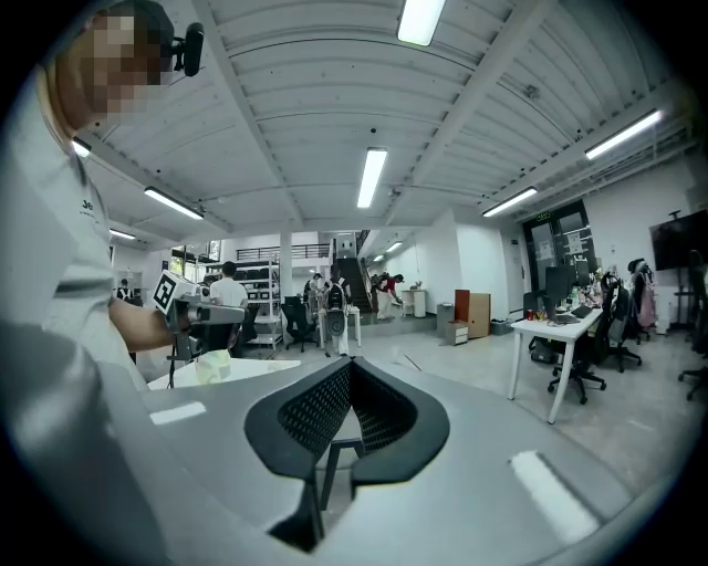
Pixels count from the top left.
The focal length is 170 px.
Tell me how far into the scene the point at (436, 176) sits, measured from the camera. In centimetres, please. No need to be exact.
235
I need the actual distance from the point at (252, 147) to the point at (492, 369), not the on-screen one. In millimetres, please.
3912
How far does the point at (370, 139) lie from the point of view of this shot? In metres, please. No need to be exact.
1.67
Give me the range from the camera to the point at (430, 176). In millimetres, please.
2370
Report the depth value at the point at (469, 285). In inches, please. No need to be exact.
122
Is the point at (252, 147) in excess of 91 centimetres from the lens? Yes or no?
yes
